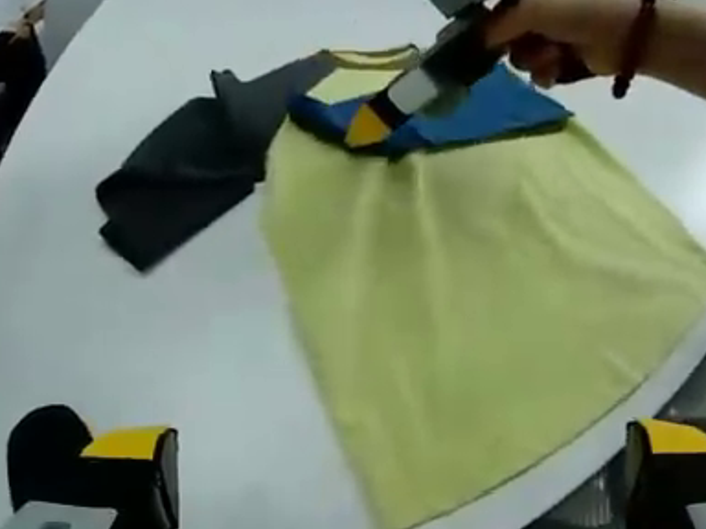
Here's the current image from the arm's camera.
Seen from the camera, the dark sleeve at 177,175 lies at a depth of ten inches.
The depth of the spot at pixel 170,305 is eight inches.
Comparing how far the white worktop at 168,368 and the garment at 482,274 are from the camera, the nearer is the white worktop.
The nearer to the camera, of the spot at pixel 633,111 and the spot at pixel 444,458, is the spot at pixel 444,458.
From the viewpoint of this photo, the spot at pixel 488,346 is eight inches away.
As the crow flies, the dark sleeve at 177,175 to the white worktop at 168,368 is six inches.
